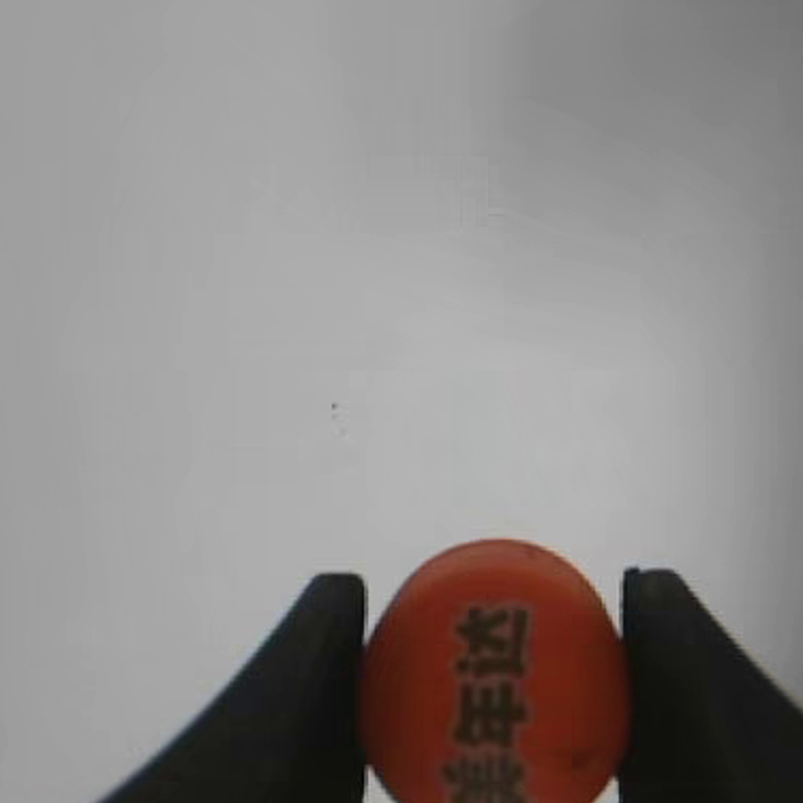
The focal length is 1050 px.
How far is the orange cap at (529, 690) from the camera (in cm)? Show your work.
Real span ≈ 2.6 cm
Endpoints: (363, 699), (626, 685)
Apparent span = √((626 - 363)² + (699 - 685)²) = 263 px
Distance from the camera = focal length × real span / apparent span = 1050 × 2.6 / 263 = 10.4 cm
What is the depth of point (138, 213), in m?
0.245
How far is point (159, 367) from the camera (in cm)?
25.6
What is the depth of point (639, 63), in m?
0.222
